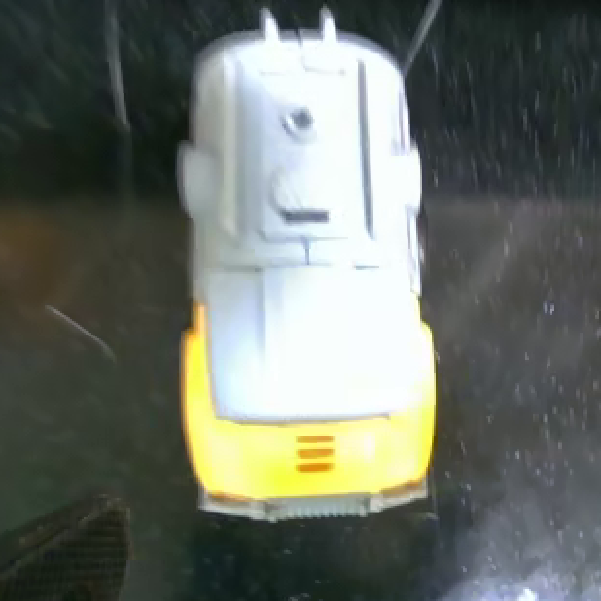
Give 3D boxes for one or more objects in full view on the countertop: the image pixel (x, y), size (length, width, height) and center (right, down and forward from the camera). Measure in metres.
1. white yellow toy truck: [308, 360]; [0.095, 0.051, 0.072]; [0.000, 0.002, 0.150] m

